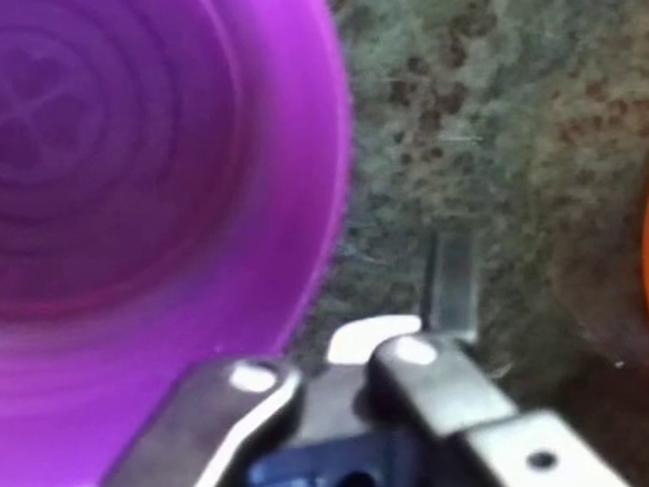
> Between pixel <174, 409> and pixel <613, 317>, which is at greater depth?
Pixel <613, 317>.
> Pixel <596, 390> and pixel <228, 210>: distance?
~0.091 meters.
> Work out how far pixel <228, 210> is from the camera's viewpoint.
~0.210 meters.
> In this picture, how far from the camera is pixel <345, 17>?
~0.203 meters.
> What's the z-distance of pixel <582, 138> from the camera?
~0.211 meters.
